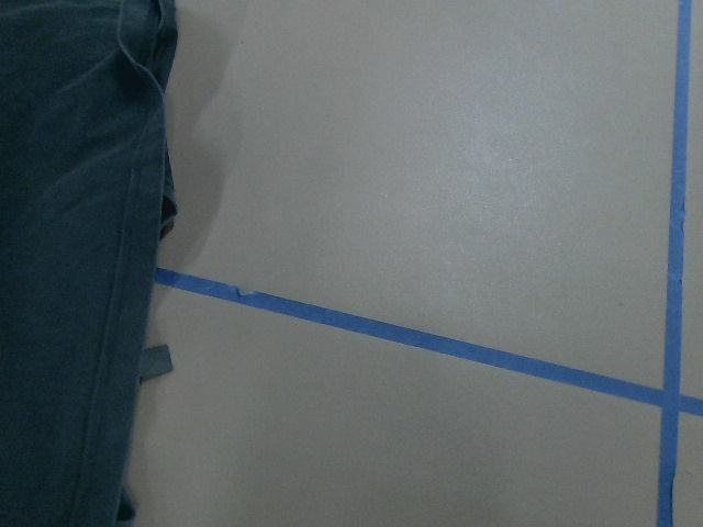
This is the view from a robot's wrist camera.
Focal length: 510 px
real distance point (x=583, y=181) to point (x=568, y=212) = 2.7 centimeters.
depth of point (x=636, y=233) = 33.5 centimeters.
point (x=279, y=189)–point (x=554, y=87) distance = 21.5 centimeters.
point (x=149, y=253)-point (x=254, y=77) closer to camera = Point (x=149, y=253).
